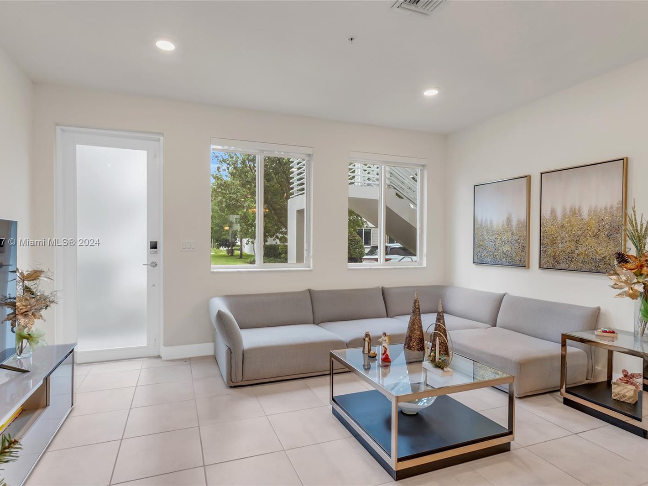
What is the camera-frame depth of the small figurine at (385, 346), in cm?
264.3
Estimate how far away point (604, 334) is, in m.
2.873
